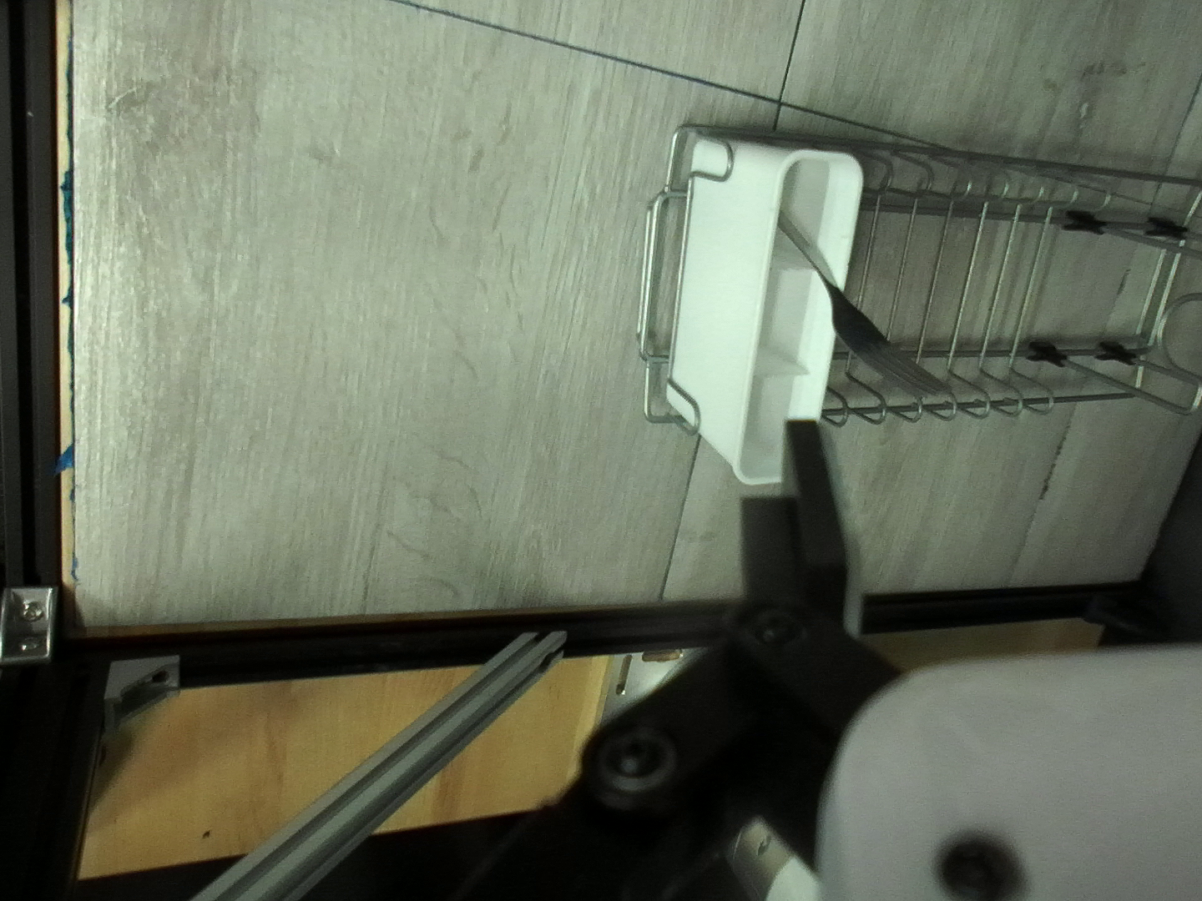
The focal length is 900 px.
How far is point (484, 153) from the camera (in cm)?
42.2
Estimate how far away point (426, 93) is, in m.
0.40
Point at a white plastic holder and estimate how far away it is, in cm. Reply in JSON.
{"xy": [755, 329], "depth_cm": 39.9}
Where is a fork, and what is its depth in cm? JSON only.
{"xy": [860, 333], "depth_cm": 40.2}
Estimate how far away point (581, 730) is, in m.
0.59
